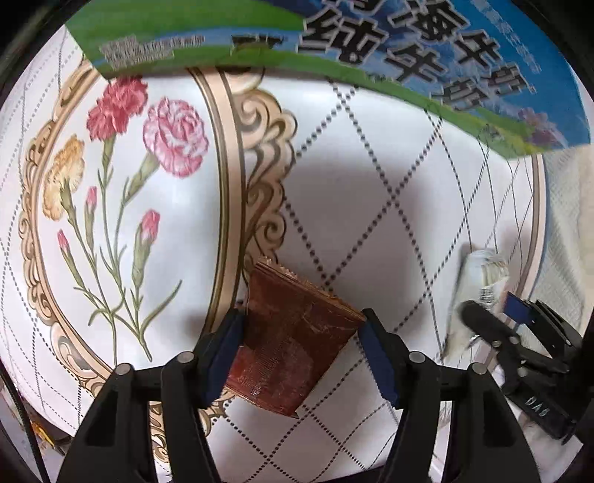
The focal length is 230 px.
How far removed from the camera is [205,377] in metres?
0.06

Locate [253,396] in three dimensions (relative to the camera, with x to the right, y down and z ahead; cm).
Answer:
(-2.7, 8.8, 11.7)

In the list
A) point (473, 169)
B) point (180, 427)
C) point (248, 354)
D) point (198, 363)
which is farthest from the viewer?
point (473, 169)

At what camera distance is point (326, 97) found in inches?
4.06

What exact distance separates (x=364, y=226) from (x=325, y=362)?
0.08 metres

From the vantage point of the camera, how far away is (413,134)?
121mm

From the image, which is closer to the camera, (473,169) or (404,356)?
(404,356)

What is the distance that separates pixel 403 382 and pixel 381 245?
8.1 centimetres

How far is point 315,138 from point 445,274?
0.407 feet

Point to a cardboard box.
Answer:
[408, 48]

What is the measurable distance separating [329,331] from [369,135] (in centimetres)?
11.0

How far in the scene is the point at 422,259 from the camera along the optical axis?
132mm

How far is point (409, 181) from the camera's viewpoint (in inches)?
4.93

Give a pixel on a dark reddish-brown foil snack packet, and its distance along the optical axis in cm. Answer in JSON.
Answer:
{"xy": [293, 346], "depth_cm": 11.1}

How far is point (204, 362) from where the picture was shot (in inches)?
2.76

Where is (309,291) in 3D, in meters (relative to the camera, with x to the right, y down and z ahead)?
(0.005, 0.018, 0.105)

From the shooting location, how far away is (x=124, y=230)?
99 mm

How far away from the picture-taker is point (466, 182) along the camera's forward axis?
5.34 inches
